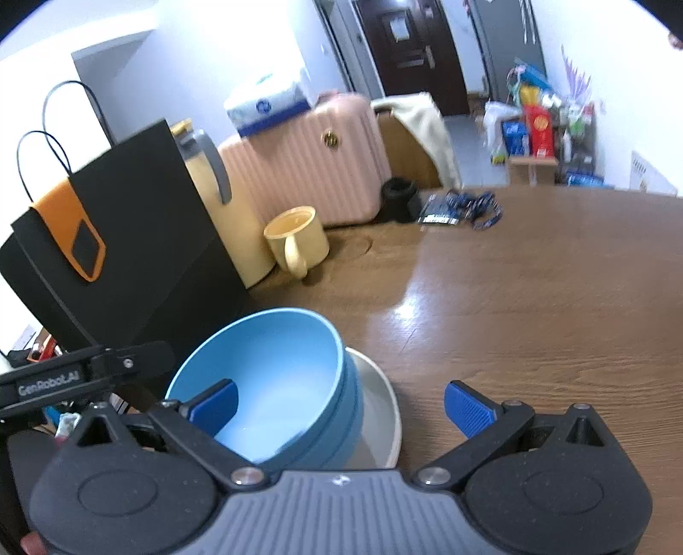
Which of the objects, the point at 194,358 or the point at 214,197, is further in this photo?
the point at 214,197

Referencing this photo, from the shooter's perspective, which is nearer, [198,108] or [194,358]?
[194,358]

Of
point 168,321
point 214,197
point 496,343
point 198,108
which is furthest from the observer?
point 198,108

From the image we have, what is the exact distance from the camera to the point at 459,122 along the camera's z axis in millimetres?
3780

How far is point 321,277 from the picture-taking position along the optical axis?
528mm

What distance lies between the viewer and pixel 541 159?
147.4 cm

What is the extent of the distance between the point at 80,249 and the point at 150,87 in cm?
376.6

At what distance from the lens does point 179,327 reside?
0.395m

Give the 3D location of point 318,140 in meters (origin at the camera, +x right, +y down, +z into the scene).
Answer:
(-0.043, -0.289, 0.493)

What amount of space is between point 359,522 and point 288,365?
0.810 feet

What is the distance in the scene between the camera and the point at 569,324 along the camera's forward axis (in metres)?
0.306

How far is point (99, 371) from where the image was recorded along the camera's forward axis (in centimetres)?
12.5

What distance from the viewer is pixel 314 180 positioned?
21.84 inches

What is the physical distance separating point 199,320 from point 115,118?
4.350 metres

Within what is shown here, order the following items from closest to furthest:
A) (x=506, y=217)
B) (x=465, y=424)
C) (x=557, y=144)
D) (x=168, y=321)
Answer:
(x=465, y=424) < (x=168, y=321) < (x=506, y=217) < (x=557, y=144)

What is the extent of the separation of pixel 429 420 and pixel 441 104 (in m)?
4.967

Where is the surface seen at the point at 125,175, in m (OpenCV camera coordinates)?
(-0.266, -0.161, 0.296)

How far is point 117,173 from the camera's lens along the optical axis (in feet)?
0.934

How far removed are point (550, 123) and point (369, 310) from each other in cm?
180.7

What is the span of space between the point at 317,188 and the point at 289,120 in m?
0.142

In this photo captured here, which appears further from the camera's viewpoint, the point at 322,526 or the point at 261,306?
the point at 261,306

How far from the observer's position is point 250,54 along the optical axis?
208.4cm

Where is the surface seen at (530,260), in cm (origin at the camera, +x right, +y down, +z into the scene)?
(27.1, -6.9, 40.2)
